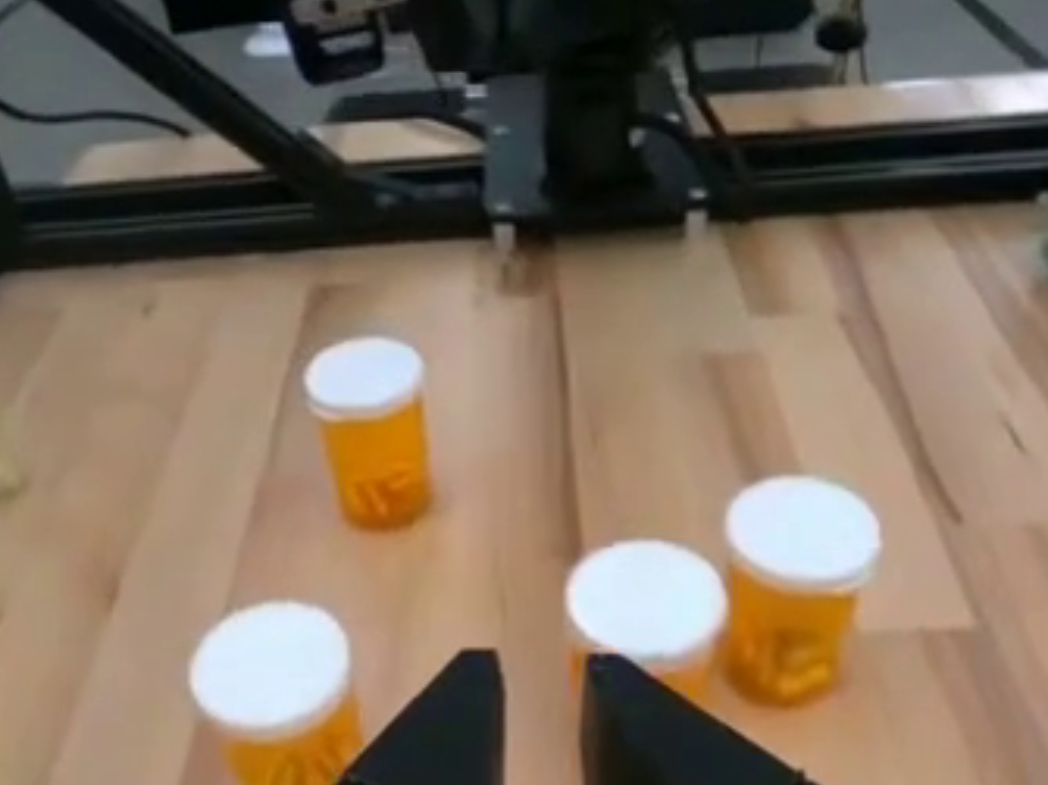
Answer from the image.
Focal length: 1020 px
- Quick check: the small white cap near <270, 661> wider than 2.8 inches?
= No.
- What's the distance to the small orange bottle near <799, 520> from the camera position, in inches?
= 12.0
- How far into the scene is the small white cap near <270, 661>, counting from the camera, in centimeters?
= 28.2
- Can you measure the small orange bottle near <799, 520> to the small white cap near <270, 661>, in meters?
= 0.161
